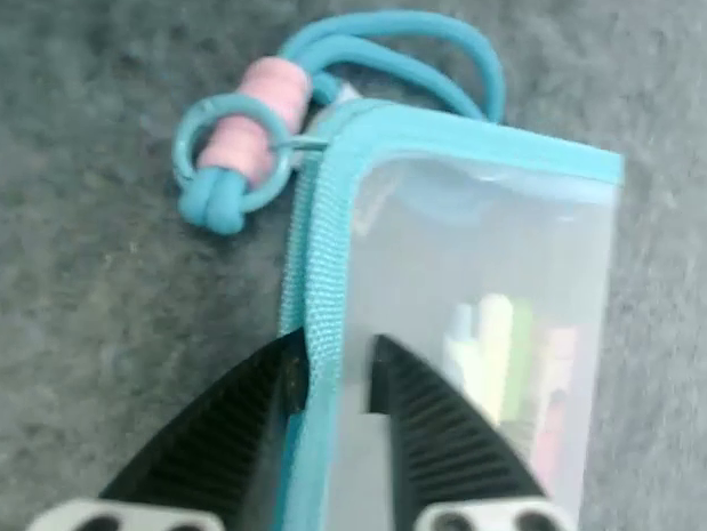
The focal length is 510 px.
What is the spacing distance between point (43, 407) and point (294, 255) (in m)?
0.059

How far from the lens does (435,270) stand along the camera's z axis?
0.487 feet

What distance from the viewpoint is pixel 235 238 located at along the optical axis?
11.9 centimetres

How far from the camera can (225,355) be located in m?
0.121

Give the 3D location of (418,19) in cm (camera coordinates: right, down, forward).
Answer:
(1.7, -6.4, 13.5)

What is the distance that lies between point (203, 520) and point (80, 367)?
4.8cm

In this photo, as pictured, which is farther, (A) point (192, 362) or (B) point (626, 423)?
(B) point (626, 423)

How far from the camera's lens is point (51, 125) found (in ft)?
0.316

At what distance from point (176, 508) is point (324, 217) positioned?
0.212 feet

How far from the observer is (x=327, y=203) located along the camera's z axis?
4.60 inches

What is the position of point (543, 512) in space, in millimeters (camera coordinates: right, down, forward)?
(28, 37, 76)

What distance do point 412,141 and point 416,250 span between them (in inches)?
1.20

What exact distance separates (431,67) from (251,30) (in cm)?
5.2

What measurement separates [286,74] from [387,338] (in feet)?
0.217

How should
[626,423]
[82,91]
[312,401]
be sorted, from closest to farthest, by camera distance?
[82,91] → [312,401] → [626,423]

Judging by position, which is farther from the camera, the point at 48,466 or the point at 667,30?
the point at 667,30

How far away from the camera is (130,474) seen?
8.2 centimetres

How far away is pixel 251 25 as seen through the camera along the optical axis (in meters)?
0.114

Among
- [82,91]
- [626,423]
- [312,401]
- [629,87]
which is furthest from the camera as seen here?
[626,423]

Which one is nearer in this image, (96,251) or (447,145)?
(96,251)

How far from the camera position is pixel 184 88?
10.8 centimetres

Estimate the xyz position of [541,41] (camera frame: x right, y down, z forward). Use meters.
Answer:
(0.062, -0.073, 0.169)

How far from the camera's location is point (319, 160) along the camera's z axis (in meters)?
0.117
